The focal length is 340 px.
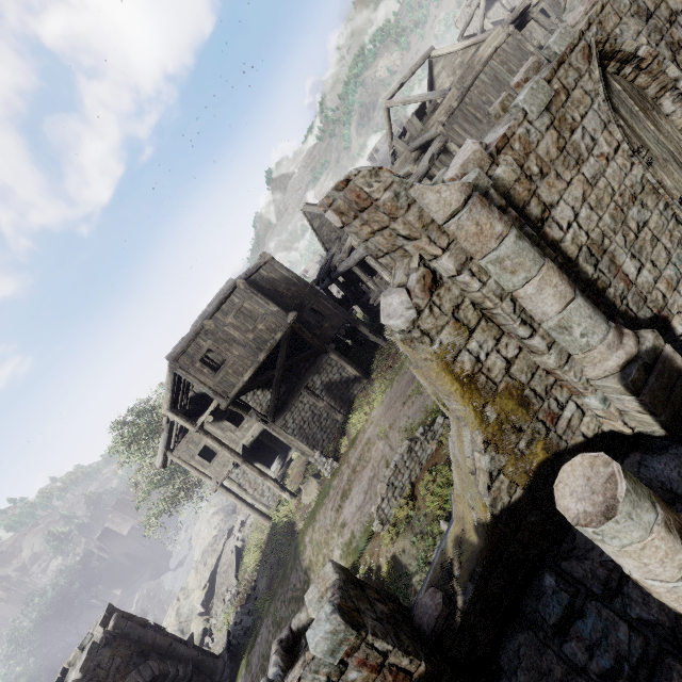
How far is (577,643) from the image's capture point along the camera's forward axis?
14.2 ft

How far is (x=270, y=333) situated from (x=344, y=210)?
1120 centimetres

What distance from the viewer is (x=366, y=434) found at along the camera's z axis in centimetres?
1478

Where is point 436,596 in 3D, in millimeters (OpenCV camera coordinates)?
(1401, 3748, 5008)

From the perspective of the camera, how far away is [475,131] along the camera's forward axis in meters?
19.0

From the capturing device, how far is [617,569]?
14.8 ft

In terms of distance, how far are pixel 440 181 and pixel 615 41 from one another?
4.09m

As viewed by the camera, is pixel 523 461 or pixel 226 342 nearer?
pixel 523 461

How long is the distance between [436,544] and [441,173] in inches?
334

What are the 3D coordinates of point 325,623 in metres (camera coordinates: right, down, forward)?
(-0.18, 3.29, 3.97)

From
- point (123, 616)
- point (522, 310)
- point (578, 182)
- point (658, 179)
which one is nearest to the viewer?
point (522, 310)

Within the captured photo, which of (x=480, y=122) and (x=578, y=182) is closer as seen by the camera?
(x=578, y=182)

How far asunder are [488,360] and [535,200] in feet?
8.47

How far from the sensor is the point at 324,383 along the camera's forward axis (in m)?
18.2

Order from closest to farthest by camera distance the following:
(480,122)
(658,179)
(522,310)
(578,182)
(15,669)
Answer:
1. (522,310)
2. (578,182)
3. (658,179)
4. (480,122)
5. (15,669)

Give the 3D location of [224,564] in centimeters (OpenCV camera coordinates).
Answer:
(-816, 1562, 2386)

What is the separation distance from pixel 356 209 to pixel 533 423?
4051 mm

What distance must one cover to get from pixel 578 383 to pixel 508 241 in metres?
2.47

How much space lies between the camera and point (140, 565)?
220 feet

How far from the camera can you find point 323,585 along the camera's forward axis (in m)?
5.04

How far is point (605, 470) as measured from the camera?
7.23 ft

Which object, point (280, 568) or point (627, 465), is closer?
point (627, 465)

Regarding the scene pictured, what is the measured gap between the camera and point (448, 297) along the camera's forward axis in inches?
185
